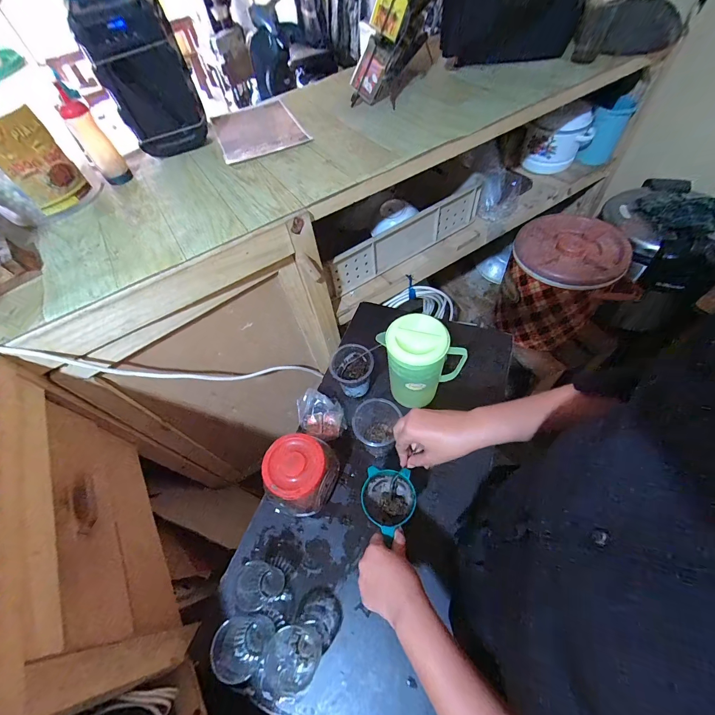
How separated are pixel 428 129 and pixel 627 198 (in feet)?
2.396

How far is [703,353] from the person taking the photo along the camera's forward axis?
88.1 centimetres

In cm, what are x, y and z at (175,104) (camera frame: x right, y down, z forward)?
(-43.6, -60.9, 78.5)

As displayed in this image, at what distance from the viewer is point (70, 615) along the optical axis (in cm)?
41.9

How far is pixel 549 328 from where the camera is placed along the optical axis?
3.125 ft

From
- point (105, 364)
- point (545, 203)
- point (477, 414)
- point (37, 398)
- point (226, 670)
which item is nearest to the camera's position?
point (477, 414)

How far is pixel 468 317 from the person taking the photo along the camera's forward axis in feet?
4.755

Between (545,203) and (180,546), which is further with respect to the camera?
(545,203)

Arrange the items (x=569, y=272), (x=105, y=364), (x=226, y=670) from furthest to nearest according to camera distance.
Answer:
1. (x=569, y=272)
2. (x=105, y=364)
3. (x=226, y=670)

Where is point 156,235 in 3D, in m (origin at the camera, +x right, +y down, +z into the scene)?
(-0.406, -0.248, 0.662)

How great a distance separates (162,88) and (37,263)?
1.589ft

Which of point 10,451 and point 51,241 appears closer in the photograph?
point 10,451

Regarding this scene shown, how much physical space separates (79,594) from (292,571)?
0.301 m

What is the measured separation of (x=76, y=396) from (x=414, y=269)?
88.2cm

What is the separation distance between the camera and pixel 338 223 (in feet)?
3.677

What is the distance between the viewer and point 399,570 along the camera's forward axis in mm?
424

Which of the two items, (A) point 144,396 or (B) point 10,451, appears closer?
(B) point 10,451

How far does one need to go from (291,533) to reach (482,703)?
1.255ft

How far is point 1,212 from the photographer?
70.7cm

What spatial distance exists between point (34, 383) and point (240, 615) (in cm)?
53.2

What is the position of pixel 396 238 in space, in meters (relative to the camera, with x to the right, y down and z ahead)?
(0.110, -0.333, 0.926)

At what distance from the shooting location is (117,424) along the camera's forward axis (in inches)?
29.28

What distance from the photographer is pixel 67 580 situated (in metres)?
0.447
